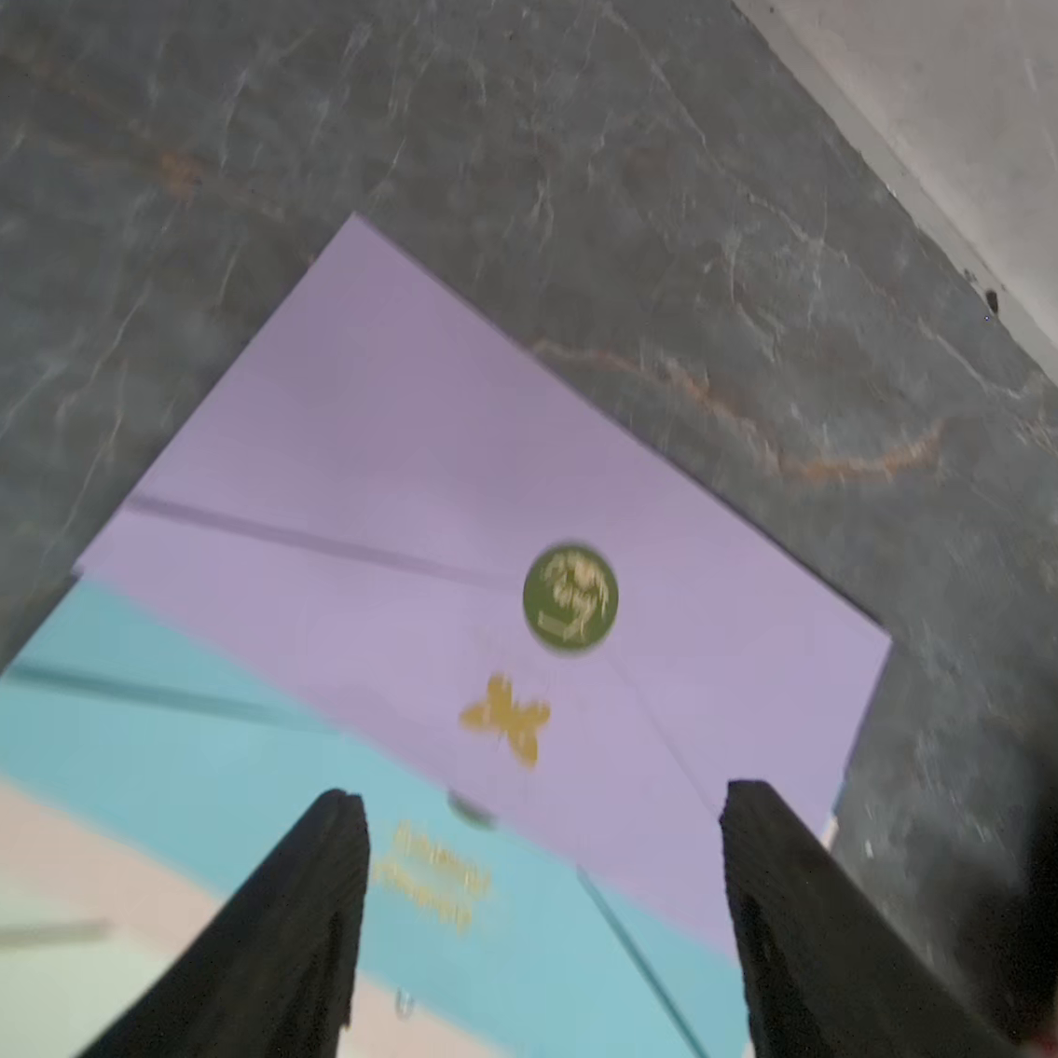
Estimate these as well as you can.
Measure the width of the round green sticker at 570,597 from the image. Give it in cm. Just the number.
Answer:
3.0
How far is it from the lilac envelope at 474,482 over to the round green sticker at 570,597 (cm)? Just the number.
Answer:
4.4
